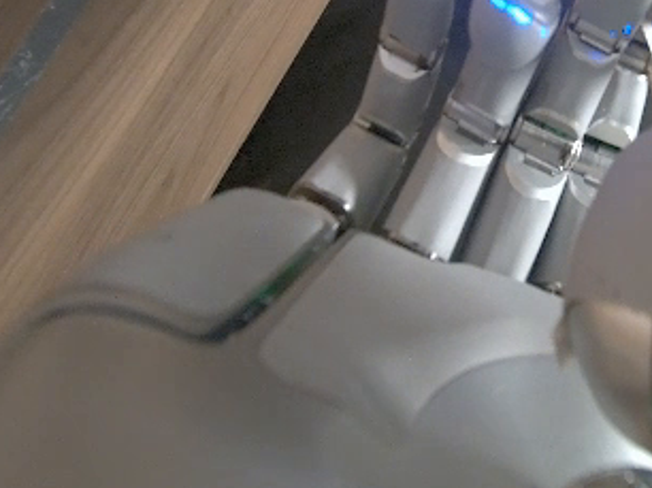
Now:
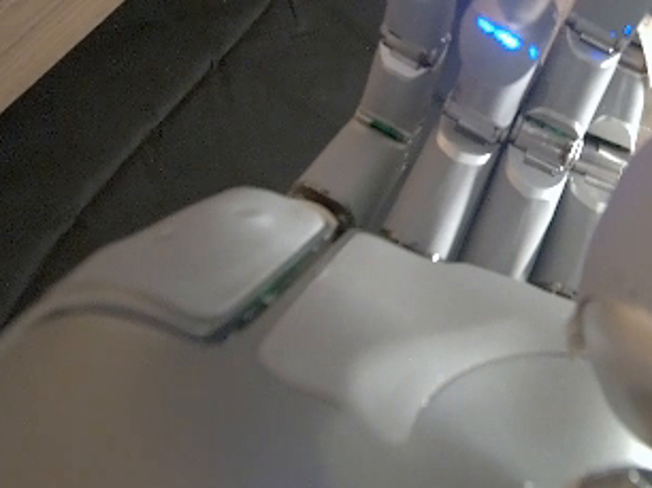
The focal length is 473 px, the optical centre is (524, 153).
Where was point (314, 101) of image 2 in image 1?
hidden
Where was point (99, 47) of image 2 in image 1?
[318, 41]
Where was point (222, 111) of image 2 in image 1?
hidden
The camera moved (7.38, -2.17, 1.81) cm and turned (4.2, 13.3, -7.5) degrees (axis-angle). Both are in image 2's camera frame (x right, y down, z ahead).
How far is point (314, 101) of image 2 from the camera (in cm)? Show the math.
Same point in image 1: hidden, so can't triangulate
Depth ≈ 50.5 cm
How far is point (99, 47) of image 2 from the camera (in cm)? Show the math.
Same point in image 1: (318, 41)
Lens distortion: small, but non-square pixels can throw off triangulation
Depth ≈ 44.2 cm
